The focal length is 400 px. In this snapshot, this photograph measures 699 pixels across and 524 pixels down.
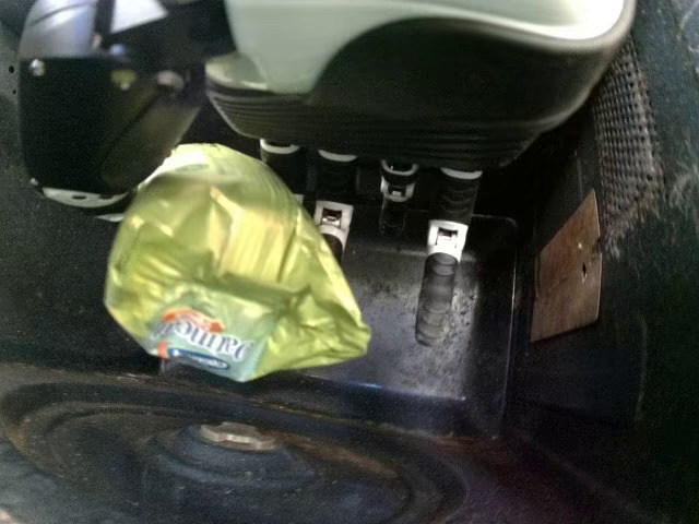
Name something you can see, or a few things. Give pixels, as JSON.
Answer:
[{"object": "shiny packet", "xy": [235, 263]}]

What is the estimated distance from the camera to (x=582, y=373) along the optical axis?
0.142m

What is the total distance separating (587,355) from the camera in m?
0.141

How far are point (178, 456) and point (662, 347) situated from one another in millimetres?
182

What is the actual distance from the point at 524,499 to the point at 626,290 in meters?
0.093

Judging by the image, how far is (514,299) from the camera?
0.305 m

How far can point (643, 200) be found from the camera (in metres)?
0.107

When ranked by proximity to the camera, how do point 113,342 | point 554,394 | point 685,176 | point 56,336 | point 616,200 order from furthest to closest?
1. point 113,342
2. point 56,336
3. point 554,394
4. point 616,200
5. point 685,176

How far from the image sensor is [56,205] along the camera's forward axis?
0.735 ft

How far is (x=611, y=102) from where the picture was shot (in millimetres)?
136

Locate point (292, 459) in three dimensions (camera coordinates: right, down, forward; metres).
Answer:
(-0.036, 0.110, 0.175)

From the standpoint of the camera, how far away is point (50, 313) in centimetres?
22.1

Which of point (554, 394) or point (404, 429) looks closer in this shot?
point (554, 394)

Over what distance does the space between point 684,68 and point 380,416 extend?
0.992ft

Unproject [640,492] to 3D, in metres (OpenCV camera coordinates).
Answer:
(0.073, 0.068, 0.075)

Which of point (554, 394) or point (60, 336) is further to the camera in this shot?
point (60, 336)

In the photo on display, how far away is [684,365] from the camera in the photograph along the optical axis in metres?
0.073

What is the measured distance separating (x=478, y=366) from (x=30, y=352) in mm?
334
